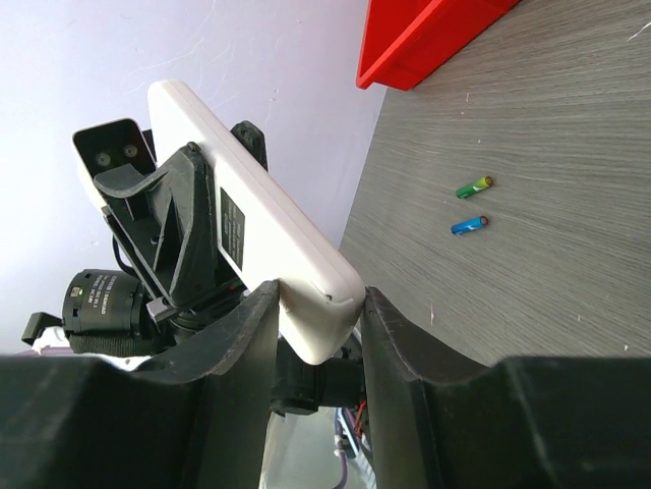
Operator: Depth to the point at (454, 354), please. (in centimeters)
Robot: ~8.3 centimeters
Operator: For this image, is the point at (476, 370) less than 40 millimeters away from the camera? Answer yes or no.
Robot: No
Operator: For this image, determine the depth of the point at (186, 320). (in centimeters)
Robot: ~26.0 centimeters
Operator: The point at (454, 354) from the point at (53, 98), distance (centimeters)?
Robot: ~69.9 centimeters
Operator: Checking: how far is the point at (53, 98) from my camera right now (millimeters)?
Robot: ~580 millimeters
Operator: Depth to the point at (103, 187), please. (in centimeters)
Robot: ~21.3 centimeters
